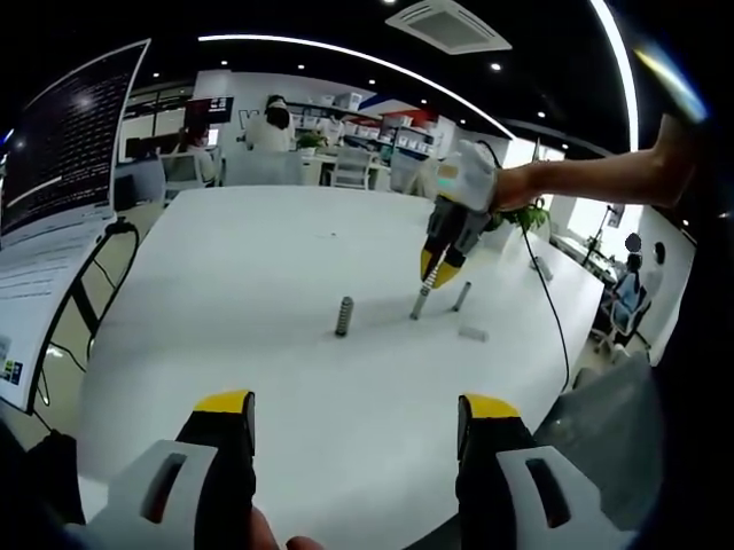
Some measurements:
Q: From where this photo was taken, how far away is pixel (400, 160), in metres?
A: 2.139 m.
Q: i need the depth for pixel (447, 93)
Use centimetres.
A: 363.7 cm.
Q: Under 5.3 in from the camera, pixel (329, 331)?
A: No.
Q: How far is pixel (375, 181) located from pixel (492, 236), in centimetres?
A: 268.0 cm.
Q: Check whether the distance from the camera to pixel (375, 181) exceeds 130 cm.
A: Yes.
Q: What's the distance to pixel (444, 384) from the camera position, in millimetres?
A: 277 mm.
